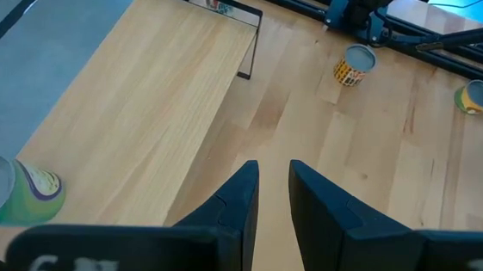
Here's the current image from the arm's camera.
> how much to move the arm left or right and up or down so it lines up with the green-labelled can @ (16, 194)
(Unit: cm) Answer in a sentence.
The lateral and vertical move bringing the gripper in line with the green-labelled can @ (16, 194) is 21.4cm to the left and 8.7cm down.
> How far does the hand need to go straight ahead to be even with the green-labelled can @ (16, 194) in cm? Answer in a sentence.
Counting only the direction the gripper points, the green-labelled can @ (16, 194) is ahead of the jaw tips by 11.1cm.
